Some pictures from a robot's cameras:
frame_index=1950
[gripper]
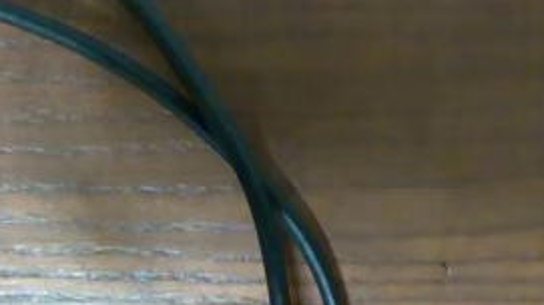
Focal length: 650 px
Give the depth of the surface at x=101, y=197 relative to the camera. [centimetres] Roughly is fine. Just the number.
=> 14
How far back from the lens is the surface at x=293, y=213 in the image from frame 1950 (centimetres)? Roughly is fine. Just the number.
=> 15
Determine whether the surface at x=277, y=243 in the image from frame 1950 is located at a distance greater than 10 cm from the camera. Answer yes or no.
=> yes
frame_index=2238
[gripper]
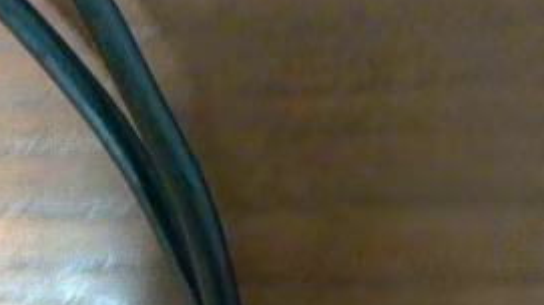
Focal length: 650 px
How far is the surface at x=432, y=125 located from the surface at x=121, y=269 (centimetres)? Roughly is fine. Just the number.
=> 5
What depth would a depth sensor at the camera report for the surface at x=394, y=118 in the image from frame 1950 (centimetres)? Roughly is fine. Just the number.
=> 15
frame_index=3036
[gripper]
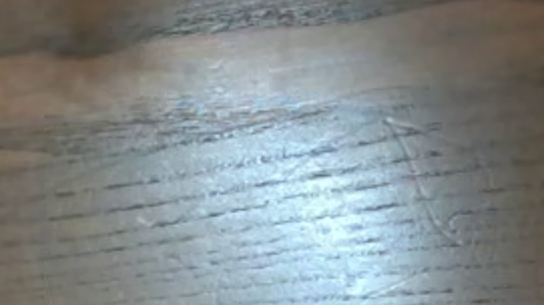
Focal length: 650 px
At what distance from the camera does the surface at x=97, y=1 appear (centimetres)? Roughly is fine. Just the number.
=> 12
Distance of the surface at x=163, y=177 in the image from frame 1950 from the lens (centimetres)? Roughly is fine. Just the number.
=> 14
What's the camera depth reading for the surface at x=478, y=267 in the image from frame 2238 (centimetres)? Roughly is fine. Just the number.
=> 9
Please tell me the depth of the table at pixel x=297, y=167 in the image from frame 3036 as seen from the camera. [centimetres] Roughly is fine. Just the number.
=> 13
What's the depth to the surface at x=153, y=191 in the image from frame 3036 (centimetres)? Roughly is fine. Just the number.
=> 14
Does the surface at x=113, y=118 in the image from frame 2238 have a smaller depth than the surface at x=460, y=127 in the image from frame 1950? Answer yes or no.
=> yes
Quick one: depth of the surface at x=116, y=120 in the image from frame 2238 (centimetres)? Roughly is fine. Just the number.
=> 9
